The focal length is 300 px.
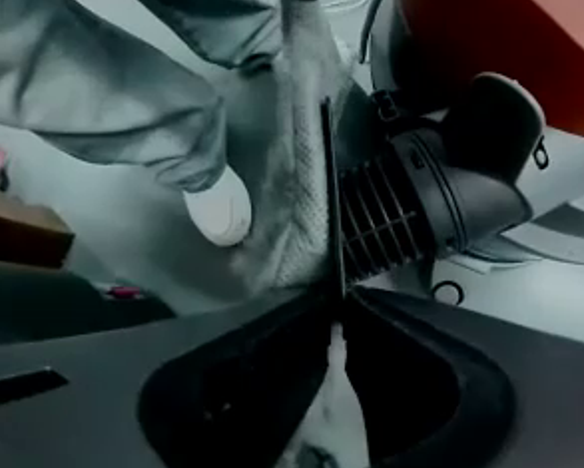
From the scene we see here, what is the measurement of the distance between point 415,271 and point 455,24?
37.1cm

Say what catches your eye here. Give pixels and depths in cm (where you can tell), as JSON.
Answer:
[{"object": "red vacuum cleaner", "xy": [569, 6], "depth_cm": 5.2}, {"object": "thin grey dust bag", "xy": [311, 154]}, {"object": "white shoe", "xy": [222, 206], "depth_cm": 56.9}]

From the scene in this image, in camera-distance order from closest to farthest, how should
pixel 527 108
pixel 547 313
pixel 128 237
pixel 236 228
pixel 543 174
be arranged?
pixel 527 108, pixel 543 174, pixel 547 313, pixel 236 228, pixel 128 237

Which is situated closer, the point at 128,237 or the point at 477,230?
the point at 477,230

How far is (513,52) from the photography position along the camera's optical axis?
0.251ft

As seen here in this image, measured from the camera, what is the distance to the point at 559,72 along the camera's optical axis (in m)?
0.07

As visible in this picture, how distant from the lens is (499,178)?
0.09 m

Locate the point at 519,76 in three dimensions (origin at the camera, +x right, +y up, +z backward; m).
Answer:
(0.084, 0.054, -0.081)

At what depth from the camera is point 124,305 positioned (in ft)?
1.72

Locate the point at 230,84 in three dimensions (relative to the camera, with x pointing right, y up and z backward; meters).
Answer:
(-0.155, 0.339, -0.643)

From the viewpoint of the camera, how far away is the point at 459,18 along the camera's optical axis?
8.9 centimetres

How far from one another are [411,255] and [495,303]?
1.372ft

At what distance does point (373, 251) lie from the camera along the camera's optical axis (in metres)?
0.12

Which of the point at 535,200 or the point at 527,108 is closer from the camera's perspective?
the point at 527,108

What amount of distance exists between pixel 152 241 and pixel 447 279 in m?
0.57

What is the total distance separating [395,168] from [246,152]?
1.778 ft

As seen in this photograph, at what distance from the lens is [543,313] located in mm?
398

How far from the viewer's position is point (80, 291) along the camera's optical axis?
0.48 m
